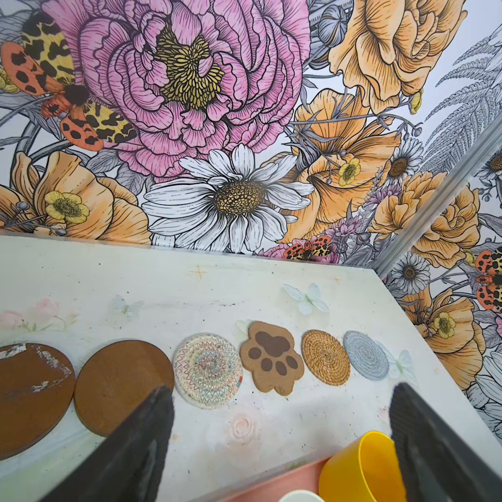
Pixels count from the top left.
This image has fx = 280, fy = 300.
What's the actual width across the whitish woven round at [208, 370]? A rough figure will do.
About 10cm
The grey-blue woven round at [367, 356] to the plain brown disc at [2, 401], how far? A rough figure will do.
About 56cm
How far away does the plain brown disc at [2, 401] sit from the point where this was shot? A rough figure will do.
About 28cm
